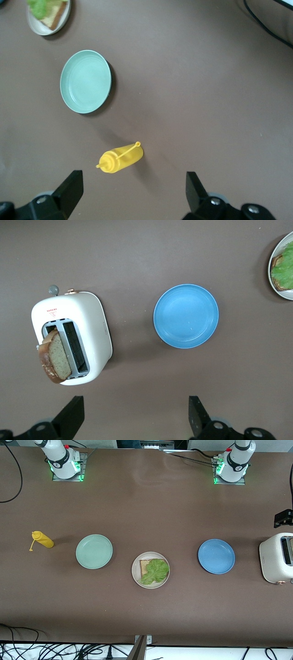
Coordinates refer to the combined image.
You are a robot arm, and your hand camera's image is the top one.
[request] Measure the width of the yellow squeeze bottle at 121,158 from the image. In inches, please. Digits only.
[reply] 2.0
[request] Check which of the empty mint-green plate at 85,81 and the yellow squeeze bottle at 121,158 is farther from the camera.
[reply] empty mint-green plate
